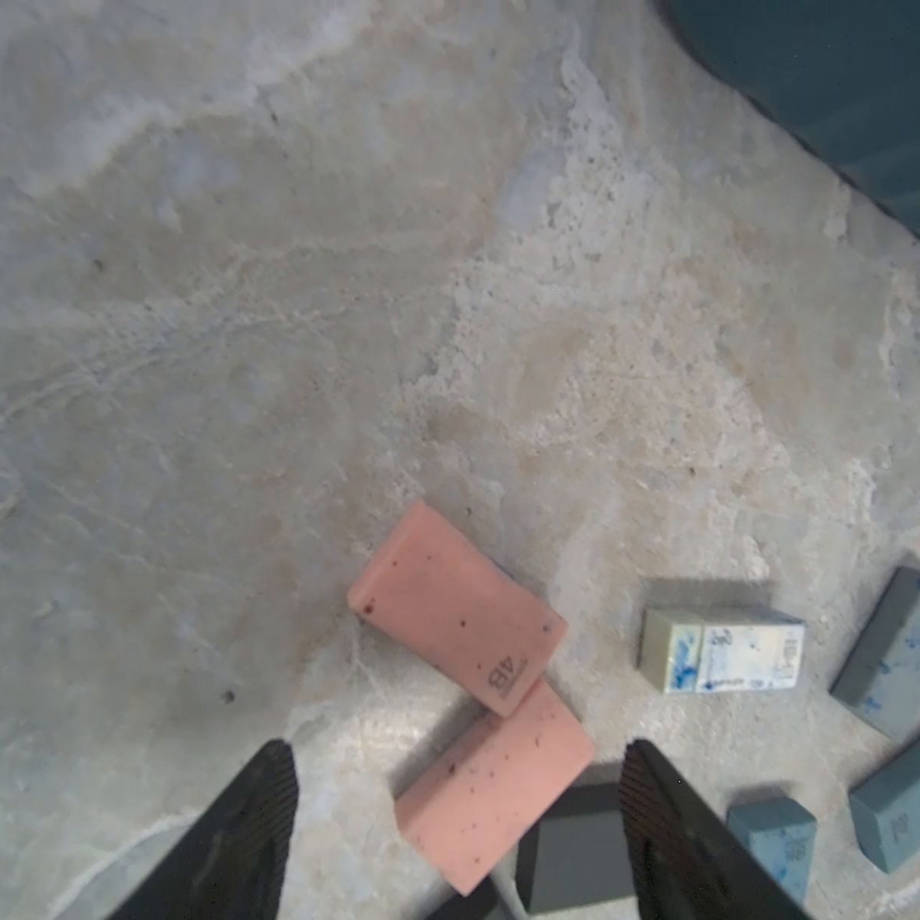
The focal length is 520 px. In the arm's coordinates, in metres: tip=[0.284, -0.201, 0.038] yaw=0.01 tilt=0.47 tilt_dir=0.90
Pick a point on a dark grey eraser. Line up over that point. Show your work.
Dark grey eraser: at (576, 856)
Going straight down, the gripper lands at: (429, 689)
Offset right in the picture ≈ 0.035 m
Offset up in the picture ≈ -0.041 m
Picture right, in the arm's axes = (cos(yaw), sin(yaw)) = (cos(0.01), sin(0.01)) = (1.000, 0.010)
Picture up, in the arm's axes = (-sin(yaw), cos(yaw)) = (-0.010, 1.000)
Move = offset right · picture right + offset up · picture up = 0.035 · (1.000, 0.010) + (-0.041) · (-0.010, 1.000) = (0.035, -0.041) m
Target = tip + move = (0.284, -0.201) + (0.035, -0.041) = (0.319, -0.242) m
Distance to move = √(0.035² + (-0.041)²) = 0.054 m
Lined up before the move (within 0.02 m)? 0.054 ≥ 0.02, so no
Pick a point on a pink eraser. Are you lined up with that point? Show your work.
Pink eraser: at (492, 796)
Going straight down, the gripper lands at: (429, 689)
Offset right in the picture ≈ 0.013 m
Offset up in the picture ≈ -0.021 m
Picture right, in the arm's axes = (cos(yaw), sin(yaw)) = (cos(0.01), sin(0.01)) = (1.000, 0.010)
Picture up, in the arm's axes = (-sin(yaw), cos(yaw)) = (-0.010, 1.000)
Move = offset right · picture right + offset up · picture up = 0.013 · (1.000, 0.010) + (-0.021) · (-0.010, 1.000) = (0.013, -0.021) m
Target = tip + move = (0.284, -0.201) + (0.013, -0.021) = (0.297, -0.222) m
Distance to move = √(0.013² + (-0.021)²) = 0.025 m
Lined up (within 0.02 m)? 0.025 ≥ 0.02, so no
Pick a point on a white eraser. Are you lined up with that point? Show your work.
White eraser: at (724, 648)
Going straight down, the gripper lands at: (429, 689)
Offset right in the picture ≈ 0.072 m
Offset up in the picture ≈ 0.005 m
Picture right, in the arm's axes = (cos(yaw), sin(yaw)) = (cos(0.01), sin(0.01)) = (1.000, 0.010)
Picture up, in the arm's axes = (-sin(yaw), cos(yaw)) = (-0.010, 1.000)
Move = offset right · picture right + offset up · picture up = 0.072 · (1.000, 0.010) + 0.005 · (-0.010, 1.000) = (0.072, 0.006) m
Target = tip + move = (0.284, -0.201) + (0.072, 0.006) = (0.356, -0.195) m
Distance to move = √(0.072² + 0.006²) = 0.072 m
Lined up (within 0.02 m)? 0.072 ≥ 0.02, so no
